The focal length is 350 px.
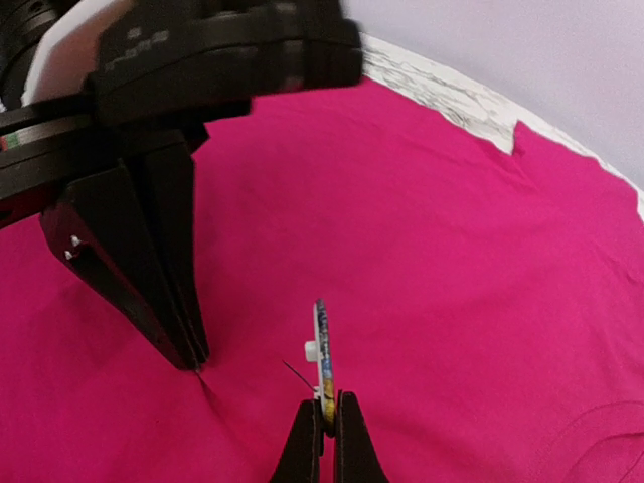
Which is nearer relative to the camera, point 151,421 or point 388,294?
point 151,421

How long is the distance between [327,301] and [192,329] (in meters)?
0.07

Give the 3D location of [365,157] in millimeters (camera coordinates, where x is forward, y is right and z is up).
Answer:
(259, 40, 63)

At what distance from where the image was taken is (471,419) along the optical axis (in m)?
0.14

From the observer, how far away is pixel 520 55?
0.37 metres

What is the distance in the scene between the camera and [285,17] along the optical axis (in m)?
0.04

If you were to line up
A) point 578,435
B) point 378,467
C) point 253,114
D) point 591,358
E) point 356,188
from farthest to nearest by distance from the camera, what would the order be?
point 253,114
point 356,188
point 591,358
point 578,435
point 378,467

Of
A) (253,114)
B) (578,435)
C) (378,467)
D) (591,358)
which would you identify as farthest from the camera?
(253,114)

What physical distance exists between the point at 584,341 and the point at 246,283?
20.6 cm

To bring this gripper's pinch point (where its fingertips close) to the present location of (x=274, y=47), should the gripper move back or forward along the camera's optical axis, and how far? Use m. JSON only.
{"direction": "back", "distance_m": 0.053}

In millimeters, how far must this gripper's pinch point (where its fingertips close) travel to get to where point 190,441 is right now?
68

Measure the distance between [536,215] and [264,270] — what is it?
0.21 m

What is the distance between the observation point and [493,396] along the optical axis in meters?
0.14

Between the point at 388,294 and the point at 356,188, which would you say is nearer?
the point at 388,294

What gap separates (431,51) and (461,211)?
381 mm

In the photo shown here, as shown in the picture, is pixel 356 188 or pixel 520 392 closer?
pixel 520 392

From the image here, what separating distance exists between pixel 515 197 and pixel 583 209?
82mm

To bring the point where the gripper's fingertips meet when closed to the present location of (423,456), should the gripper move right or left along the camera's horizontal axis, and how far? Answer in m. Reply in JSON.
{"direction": "right", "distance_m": 0.046}

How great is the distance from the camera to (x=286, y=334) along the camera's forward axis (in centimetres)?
15.9

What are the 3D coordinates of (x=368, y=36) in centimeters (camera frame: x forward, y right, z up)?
(50.5, 9.1, 33.6)

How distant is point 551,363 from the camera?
0.15 m

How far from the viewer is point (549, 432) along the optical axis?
0.13 meters

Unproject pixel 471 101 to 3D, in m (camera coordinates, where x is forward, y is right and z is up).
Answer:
(0.370, 0.191, 0.168)

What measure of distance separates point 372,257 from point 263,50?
0.542 feet

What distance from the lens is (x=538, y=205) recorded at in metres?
0.24

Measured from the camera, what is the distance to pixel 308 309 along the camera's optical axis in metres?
0.17

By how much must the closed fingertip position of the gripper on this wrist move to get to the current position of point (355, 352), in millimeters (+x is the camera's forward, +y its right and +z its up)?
(63, 18, -1)
